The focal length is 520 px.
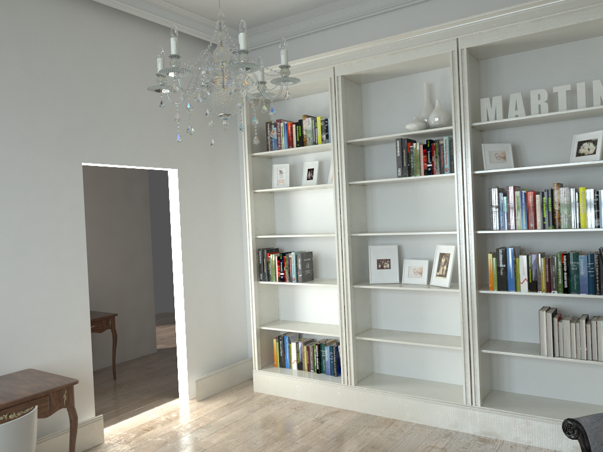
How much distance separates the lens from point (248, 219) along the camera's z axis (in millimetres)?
4648

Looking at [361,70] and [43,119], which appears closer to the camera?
[43,119]

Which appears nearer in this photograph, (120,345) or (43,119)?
(43,119)

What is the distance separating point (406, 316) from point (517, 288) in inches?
39.9

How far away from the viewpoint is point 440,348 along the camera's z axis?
409cm

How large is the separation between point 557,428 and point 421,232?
1.52 meters

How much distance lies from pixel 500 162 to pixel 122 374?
420cm

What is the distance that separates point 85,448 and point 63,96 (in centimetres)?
244

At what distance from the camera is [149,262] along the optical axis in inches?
245

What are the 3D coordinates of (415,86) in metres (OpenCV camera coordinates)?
(0.90, -1.10, 4.12)

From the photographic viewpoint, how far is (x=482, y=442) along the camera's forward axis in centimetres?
344

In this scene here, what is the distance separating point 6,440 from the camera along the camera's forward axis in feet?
7.39

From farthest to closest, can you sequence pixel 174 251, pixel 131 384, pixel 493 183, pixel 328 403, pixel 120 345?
pixel 120 345 > pixel 131 384 > pixel 174 251 > pixel 328 403 > pixel 493 183

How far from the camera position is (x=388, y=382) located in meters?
4.15

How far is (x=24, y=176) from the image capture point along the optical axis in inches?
134

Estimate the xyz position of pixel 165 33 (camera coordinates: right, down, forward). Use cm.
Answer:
(-115, -163, 442)

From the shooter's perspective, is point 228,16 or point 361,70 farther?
point 228,16

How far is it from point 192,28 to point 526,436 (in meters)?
4.06

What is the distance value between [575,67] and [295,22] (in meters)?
2.37

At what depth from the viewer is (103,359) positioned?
18.6 ft

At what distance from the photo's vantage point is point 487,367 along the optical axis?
3.79 meters

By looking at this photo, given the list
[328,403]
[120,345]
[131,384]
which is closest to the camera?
[328,403]

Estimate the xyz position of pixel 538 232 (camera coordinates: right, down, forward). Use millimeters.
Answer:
(1658, 47, 3653)
